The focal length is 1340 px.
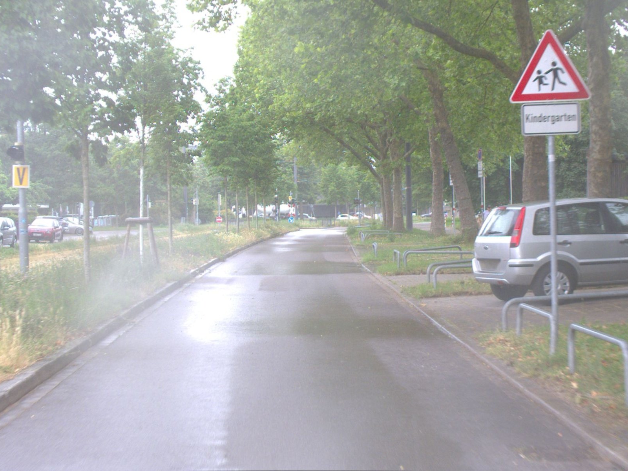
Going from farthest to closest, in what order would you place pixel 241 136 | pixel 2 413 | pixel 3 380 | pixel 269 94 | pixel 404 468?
pixel 269 94, pixel 241 136, pixel 3 380, pixel 2 413, pixel 404 468

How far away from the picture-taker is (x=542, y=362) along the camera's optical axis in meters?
12.9

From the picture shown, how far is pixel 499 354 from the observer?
14.2 meters

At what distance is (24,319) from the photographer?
14.4 metres

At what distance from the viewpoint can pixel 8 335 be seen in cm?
1189

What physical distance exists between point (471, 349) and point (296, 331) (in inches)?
106

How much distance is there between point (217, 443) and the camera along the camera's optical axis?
9121 mm

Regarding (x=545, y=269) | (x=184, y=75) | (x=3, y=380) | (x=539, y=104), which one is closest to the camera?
(x=3, y=380)

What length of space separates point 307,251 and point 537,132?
2697 mm

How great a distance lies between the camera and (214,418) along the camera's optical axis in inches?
396

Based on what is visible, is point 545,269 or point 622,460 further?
point 545,269

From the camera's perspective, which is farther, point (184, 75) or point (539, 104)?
point (184, 75)

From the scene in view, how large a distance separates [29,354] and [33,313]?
2339 mm

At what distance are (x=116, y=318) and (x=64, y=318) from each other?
74.8 inches

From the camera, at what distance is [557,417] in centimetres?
1045

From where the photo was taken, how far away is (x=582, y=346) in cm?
1193

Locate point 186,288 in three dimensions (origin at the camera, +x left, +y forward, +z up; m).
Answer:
(2.44, 25.66, -1.00)

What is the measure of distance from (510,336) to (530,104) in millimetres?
2632

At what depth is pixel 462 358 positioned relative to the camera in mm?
14209

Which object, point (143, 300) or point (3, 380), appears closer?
point (3, 380)

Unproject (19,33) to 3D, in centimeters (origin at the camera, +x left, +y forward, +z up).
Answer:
(323, 1470, 220)

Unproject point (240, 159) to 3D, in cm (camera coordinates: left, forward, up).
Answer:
(307, 5653, 319)

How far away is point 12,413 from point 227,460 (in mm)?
2503
